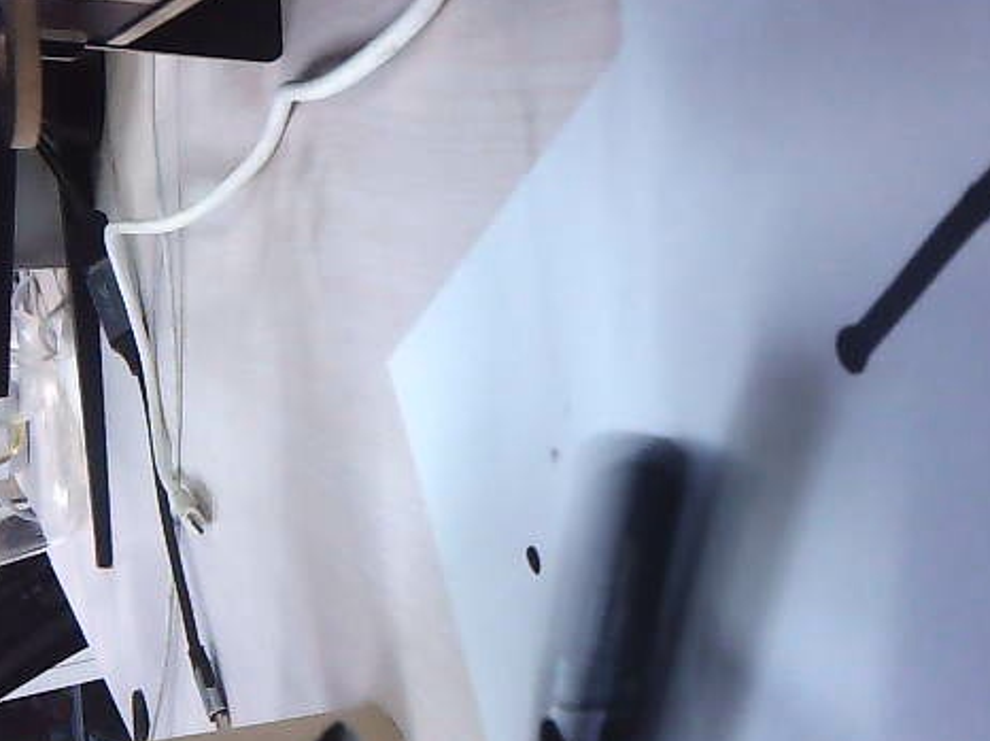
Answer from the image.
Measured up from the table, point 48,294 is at 0.029 m.
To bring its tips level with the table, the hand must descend 0.054 m.
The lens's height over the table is 0.096 m.
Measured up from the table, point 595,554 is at 0.000 m.
